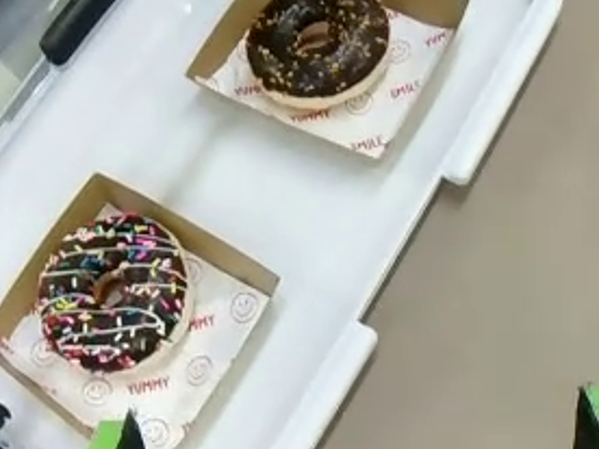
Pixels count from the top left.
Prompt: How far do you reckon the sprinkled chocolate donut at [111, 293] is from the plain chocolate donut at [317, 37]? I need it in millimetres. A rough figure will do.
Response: The segment joining the sprinkled chocolate donut at [111, 293] and the plain chocolate donut at [317, 37] has a length of 204 millimetres.

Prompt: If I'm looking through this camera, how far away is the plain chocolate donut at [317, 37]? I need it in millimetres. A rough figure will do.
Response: Measured from the camera, the plain chocolate donut at [317, 37] is 489 millimetres away.

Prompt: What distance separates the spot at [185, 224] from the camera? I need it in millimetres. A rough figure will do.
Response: The spot at [185, 224] lies at roughly 454 millimetres from the camera.

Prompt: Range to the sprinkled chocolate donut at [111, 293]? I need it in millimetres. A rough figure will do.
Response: In this image, the depth of the sprinkled chocolate donut at [111, 293] is roughly 437 millimetres.

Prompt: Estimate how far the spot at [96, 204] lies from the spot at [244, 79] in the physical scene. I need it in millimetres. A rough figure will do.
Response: The estimated distance from the spot at [96, 204] to the spot at [244, 79] is 122 millimetres.

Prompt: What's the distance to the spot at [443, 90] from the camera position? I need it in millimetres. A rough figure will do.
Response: The spot at [443, 90] is at a depth of 476 millimetres.

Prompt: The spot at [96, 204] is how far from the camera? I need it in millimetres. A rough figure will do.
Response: The spot at [96, 204] sits 474 millimetres from the camera.

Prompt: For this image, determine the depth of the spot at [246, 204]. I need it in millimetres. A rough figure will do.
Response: The z-distance from the camera to the spot at [246, 204] is 475 millimetres.

